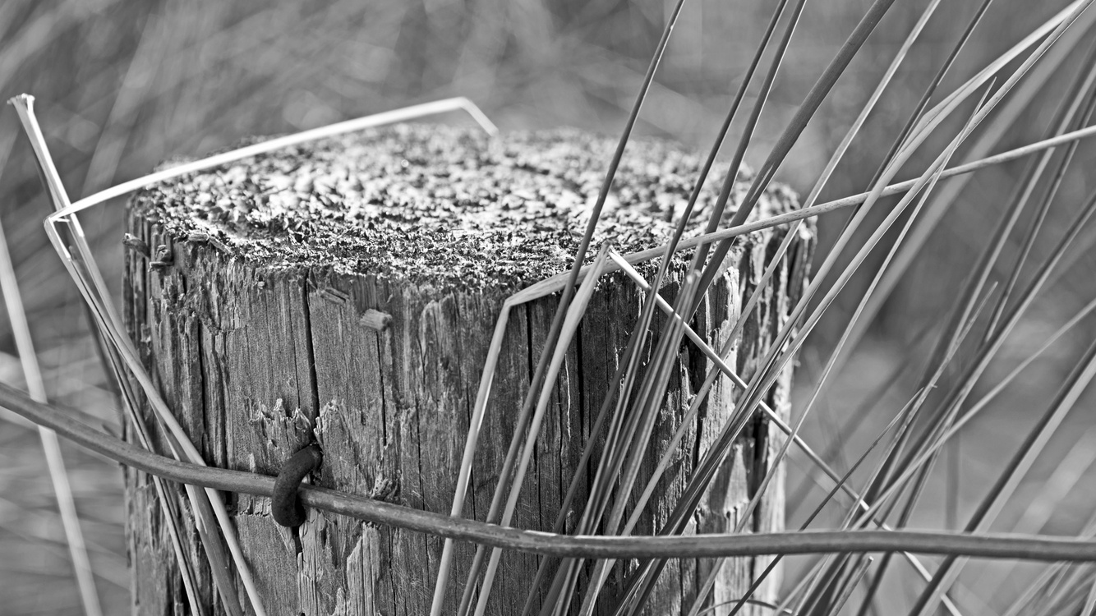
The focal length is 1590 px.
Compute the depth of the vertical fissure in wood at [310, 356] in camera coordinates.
Depth: 0.277 m.

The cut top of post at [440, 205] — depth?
Roughly 0.321 m from the viewpoint.

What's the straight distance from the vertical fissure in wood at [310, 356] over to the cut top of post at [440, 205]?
I'd say 0.054 m.

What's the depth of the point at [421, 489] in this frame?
0.276 m, roughly.

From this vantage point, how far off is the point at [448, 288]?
About 0.271 m.

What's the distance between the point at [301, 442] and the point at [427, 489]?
I'd say 0.024 m.

